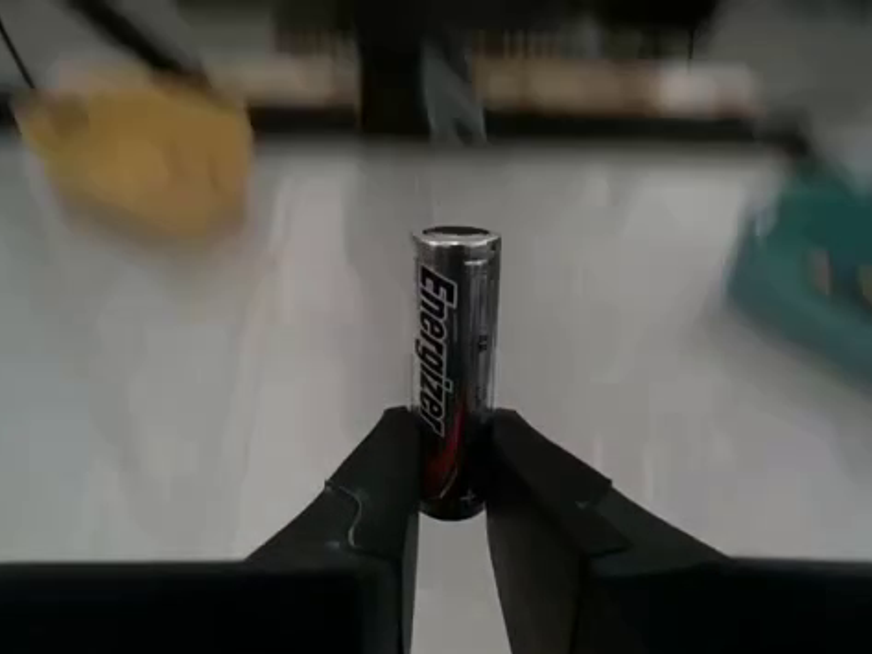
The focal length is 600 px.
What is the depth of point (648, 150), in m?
0.544
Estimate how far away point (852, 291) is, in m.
0.390
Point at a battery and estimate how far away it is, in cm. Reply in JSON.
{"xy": [459, 251], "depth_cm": 8.7}
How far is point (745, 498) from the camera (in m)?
0.294
